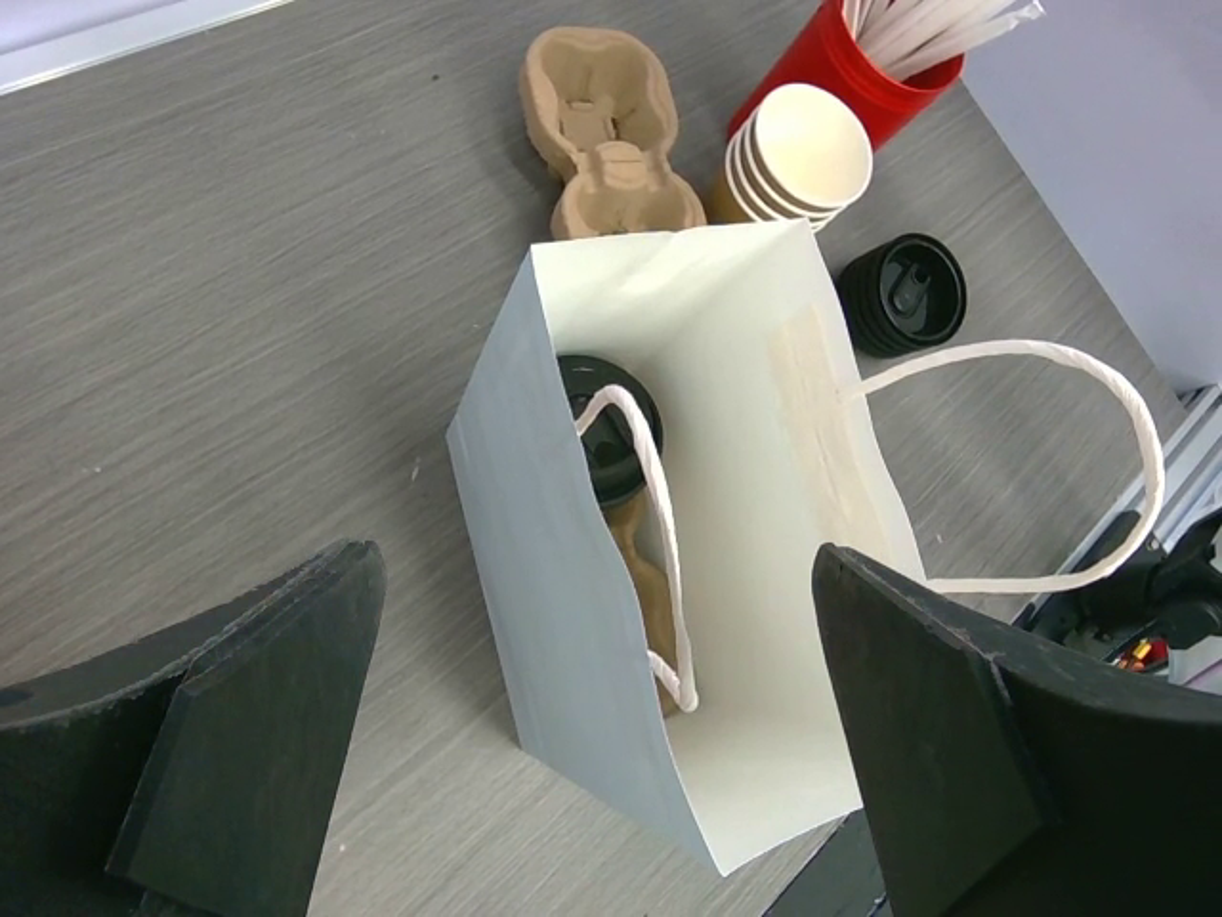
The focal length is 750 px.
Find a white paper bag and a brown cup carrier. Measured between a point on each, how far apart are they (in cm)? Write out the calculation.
White paper bag: at (722, 316), depth ≈ 34.9 cm
Brown cup carrier: at (596, 86), depth ≈ 55.5 cm
Difference in the image plane ≈ 22.0 cm
Depth difference = 55.5 − 34.9 = 20.6 cm
Distance = √(difference in the image plane² + depth difference²) = √(22.0² + 20.6²) = 30.1 cm
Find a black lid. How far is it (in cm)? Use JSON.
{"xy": [613, 463], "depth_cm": 38.3}
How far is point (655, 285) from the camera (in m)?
0.33
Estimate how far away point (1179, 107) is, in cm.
66.5
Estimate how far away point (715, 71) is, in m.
0.64
